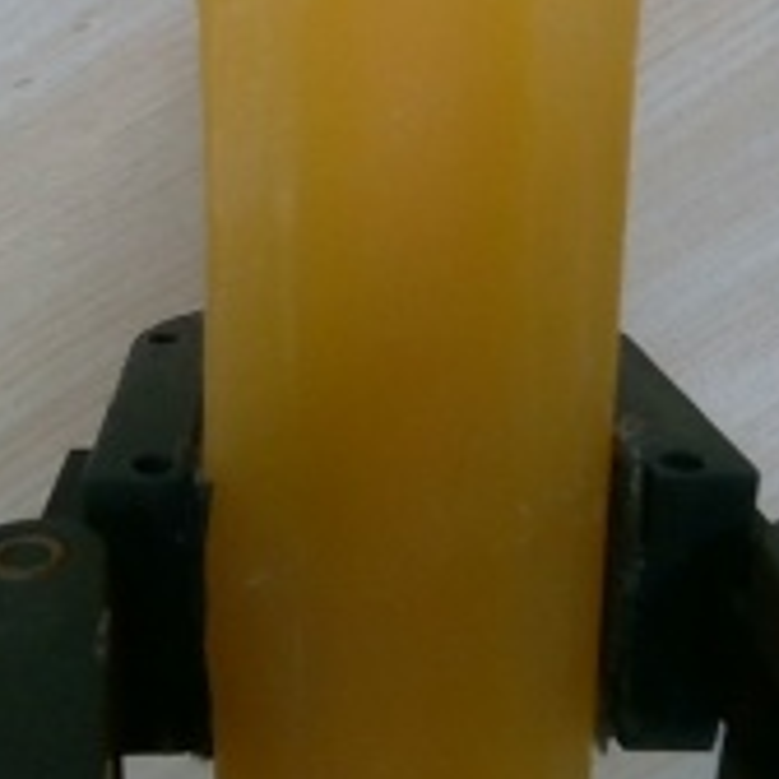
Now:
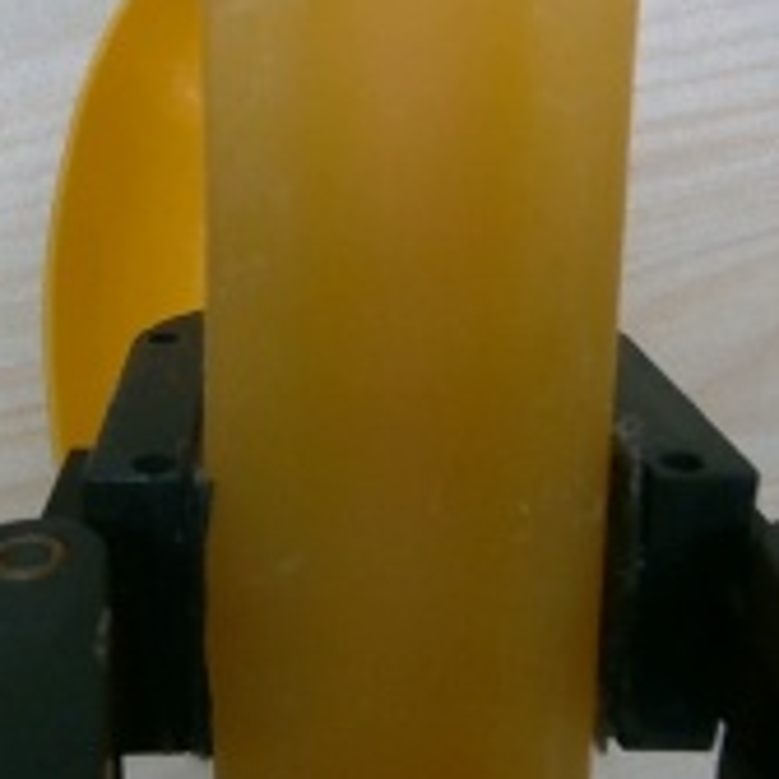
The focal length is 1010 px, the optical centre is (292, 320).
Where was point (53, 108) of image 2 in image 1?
out of view
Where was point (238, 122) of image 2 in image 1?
moved
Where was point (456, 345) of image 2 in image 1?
moved
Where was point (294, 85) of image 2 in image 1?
moved
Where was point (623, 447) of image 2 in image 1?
on the gripper
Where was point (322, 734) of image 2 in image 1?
moved
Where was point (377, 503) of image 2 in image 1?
moved
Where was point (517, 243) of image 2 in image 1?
moved
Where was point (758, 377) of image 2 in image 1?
out of view
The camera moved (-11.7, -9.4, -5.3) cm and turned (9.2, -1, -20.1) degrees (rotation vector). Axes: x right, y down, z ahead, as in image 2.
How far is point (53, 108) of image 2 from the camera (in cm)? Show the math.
Match in image 1: out of view, so can't triangulate
Estimated depth ≈ 20.0 cm
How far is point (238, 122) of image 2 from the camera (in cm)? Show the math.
Match in image 1: it moved, so can't triangulate
Estimated depth ≈ 7.2 cm
